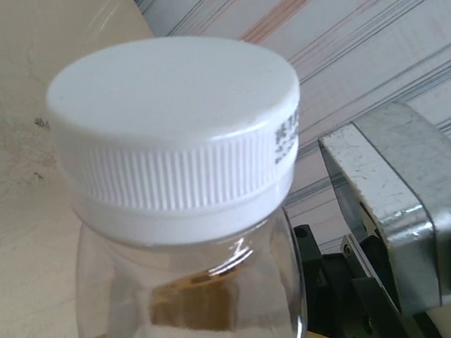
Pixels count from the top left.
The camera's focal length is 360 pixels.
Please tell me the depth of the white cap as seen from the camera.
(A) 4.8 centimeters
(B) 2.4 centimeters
A
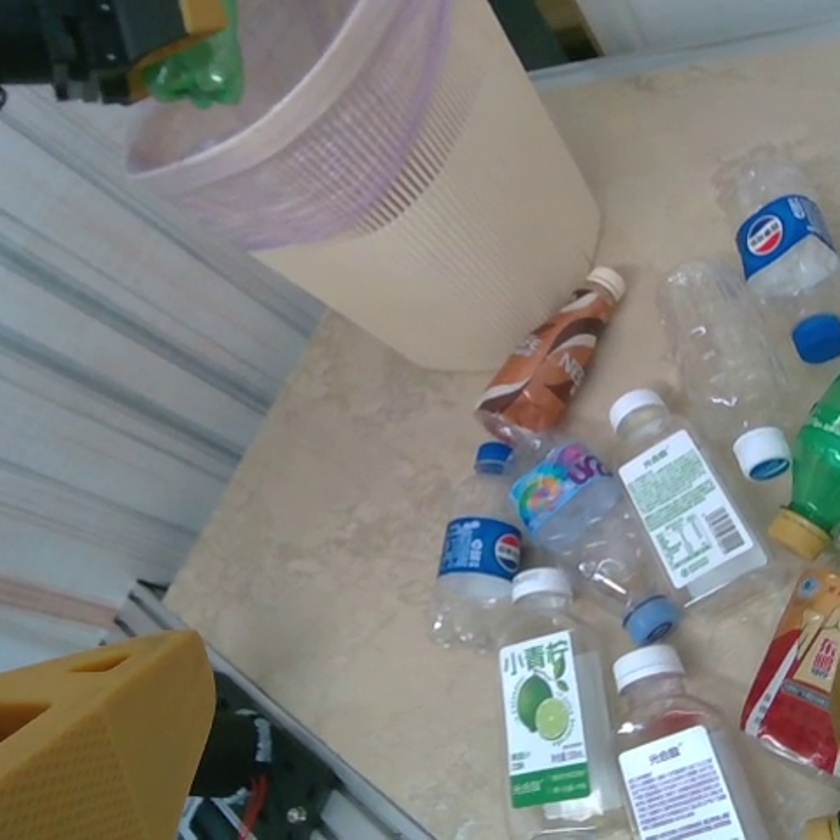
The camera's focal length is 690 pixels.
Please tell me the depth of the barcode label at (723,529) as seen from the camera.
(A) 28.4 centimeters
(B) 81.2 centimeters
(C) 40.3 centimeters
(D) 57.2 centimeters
C
